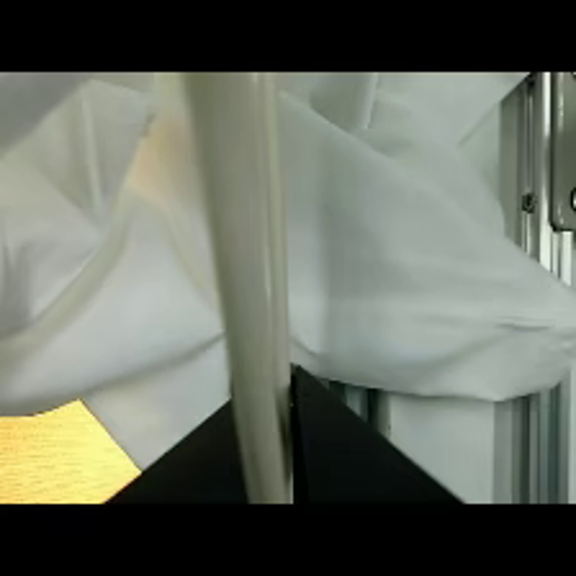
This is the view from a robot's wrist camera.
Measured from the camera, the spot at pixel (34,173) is 25.0 centimetres away.
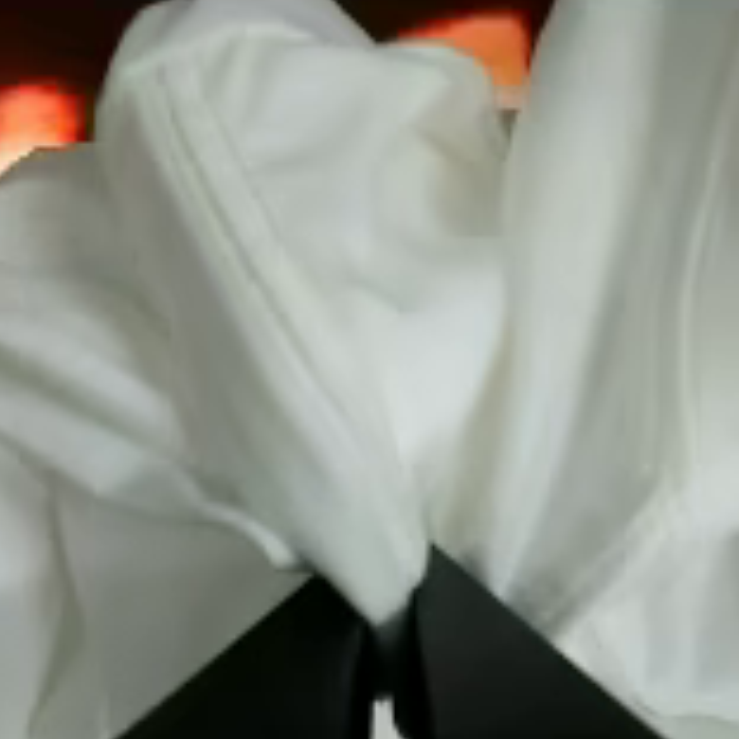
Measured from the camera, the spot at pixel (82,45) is 19.8 centimetres away.
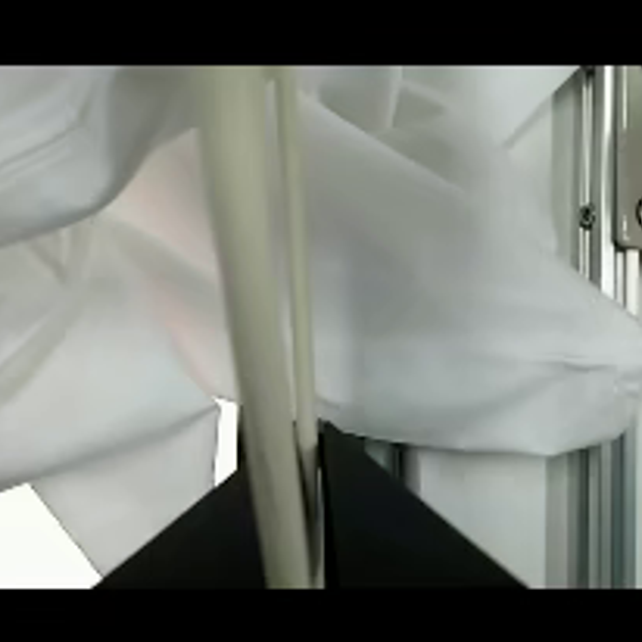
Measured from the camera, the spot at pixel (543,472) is 31.3 centimetres away.
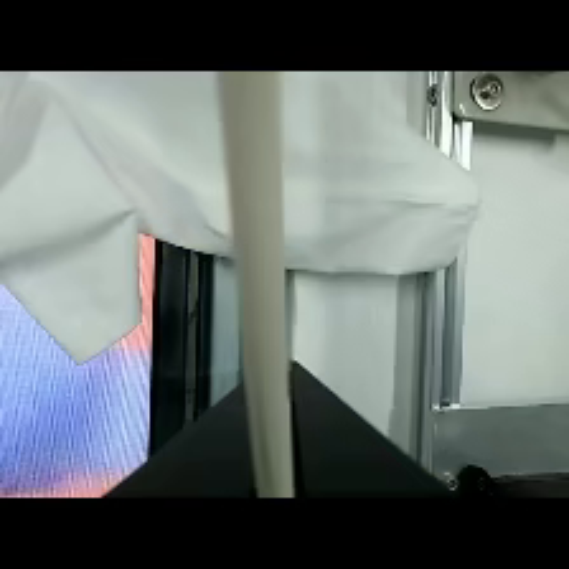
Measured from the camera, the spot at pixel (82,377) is 28.6 centimetres away.
